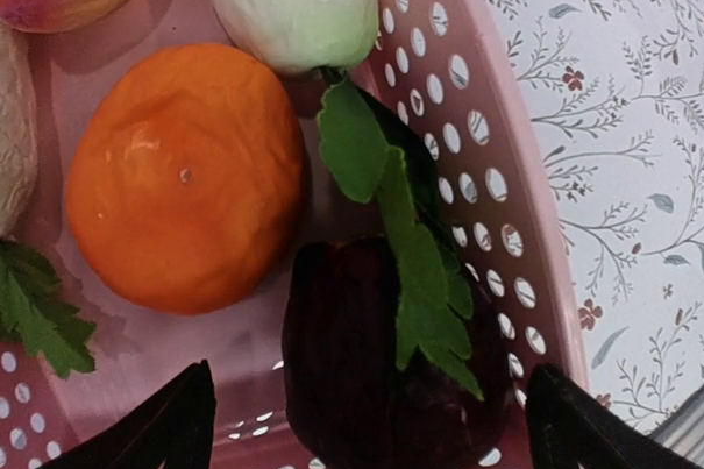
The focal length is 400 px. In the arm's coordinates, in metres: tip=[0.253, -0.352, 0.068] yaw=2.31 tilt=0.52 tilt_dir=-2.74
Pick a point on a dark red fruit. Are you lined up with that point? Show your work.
Dark red fruit: pixel (368, 417)
Going straight down, the gripper lands at: (370, 389)
Offset right in the image ≈ -0.002 m
Offset up in the image ≈ -0.006 m
Image right, in the arm's axes = (cos(yaw), sin(yaw)) = (cos(2.31), sin(2.31)) = (-0.674, 0.739)
Image up, in the arm's axes = (-sin(yaw), cos(yaw)) = (-0.739, -0.674)
Move = offset right * image right + offset up * image up = -0.002 * (-0.674, 0.739) + (-0.006) * (-0.739, -0.674) = (0.006, 0.003) m
Target = tip + move = (0.253, -0.352) + (0.006, 0.003) = (0.259, -0.349) m
Length of the move = sqrt(0.006^2 + 0.003^2) = 0.007 m
Lined up (within 0.02 m)? 0.007 < 0.02, so yes
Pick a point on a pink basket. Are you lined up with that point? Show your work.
Pink basket: pixel (438, 68)
Going straight down, the gripper lands at: (370, 389)
Offset right in the image ≈ 0.019 m
Offset up in the image ≈ 0.084 m
Image right, in the arm's axes = (cos(yaw), sin(yaw)) = (cos(2.31), sin(2.31)) = (-0.674, 0.739)
Image up, in the arm's axes = (-sin(yaw), cos(yaw)) = (-0.739, -0.674)
Move = offset right * image right + offset up * image up = 0.019 * (-0.674, 0.739) + 0.084 * (-0.739, -0.674) = (-0.075, -0.043) m
Target = tip + move = (0.253, -0.352) + (-0.075, -0.043) = (0.178, -0.395) m
Length of the move = sqrt((-0.075)^2 + (-0.043)^2) = 0.086 m
Lined up (within 0.02 m)? 0.086 >= 0.02, so no
